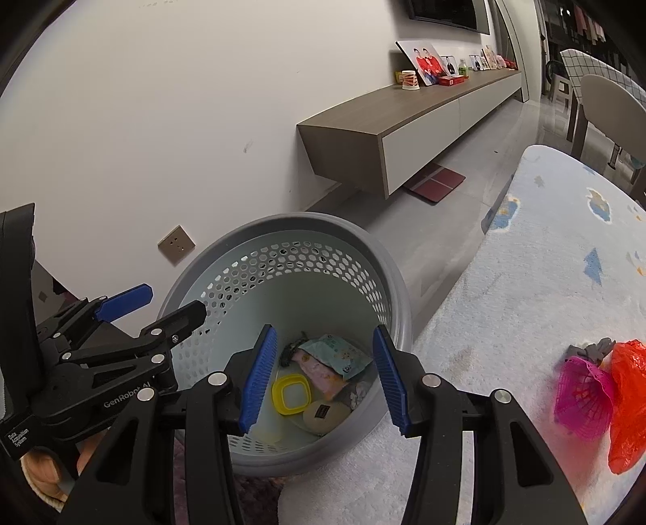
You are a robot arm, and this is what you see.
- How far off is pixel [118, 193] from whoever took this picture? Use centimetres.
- 43.5 cm.
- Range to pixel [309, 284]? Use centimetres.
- 34.0 cm.
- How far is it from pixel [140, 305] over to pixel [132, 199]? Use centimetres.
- 49.7 cm.
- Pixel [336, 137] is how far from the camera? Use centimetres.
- 60.9 cm.
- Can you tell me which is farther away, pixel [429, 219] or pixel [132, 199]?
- Pixel [429, 219].
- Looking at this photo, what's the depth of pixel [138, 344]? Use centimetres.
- 9.9 cm.
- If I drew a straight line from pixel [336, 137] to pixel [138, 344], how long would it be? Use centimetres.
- 67.1 cm.
